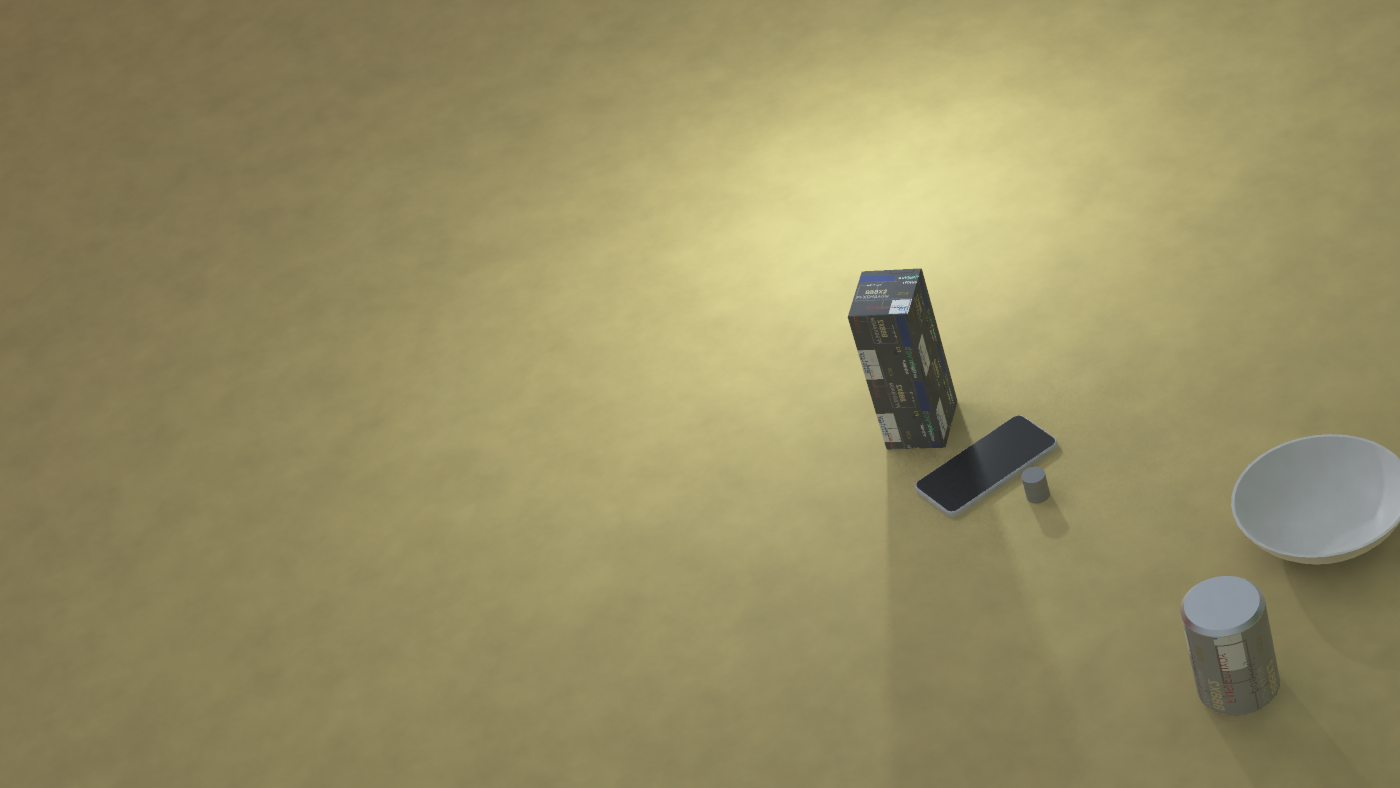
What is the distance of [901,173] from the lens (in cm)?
329.2

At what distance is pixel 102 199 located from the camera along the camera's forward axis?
12.169 feet

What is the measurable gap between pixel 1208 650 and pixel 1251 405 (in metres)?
0.426

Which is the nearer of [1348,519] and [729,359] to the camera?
[1348,519]

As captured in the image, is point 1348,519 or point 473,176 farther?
point 473,176

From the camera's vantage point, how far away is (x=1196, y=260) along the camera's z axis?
303.3 cm

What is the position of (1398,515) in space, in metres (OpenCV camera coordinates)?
(0.646, 0.112, 2.635)

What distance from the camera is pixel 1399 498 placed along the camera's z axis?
2653 millimetres

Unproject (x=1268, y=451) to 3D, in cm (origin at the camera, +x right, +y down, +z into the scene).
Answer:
(54.3, 5.5, 272.0)

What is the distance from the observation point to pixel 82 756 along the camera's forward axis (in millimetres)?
2897

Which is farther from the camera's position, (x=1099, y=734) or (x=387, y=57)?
(x=387, y=57)

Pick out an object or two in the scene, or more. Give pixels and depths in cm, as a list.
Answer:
- phone [986,466]: 286.1 cm
- bowl [1319,498]: 271.0 cm

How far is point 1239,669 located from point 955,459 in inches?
18.72

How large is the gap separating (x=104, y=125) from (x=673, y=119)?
0.850m

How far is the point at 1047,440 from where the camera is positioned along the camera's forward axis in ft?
9.404

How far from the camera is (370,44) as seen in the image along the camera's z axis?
12.572 feet

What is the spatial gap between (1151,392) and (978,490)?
0.213 meters

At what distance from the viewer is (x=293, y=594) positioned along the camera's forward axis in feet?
9.855
